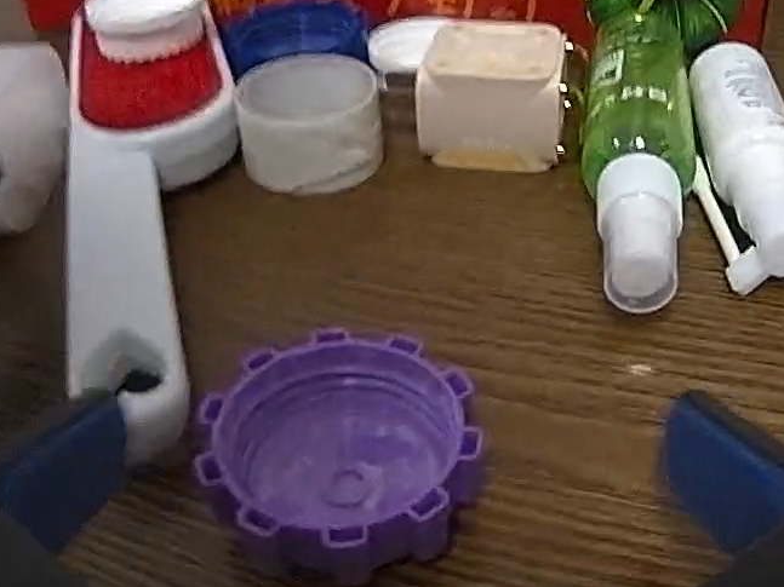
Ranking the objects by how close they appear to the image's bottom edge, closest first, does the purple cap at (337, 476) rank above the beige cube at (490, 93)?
yes
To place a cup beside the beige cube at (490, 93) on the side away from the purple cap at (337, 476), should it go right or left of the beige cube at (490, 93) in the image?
right
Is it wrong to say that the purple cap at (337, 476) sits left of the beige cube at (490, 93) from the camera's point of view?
no
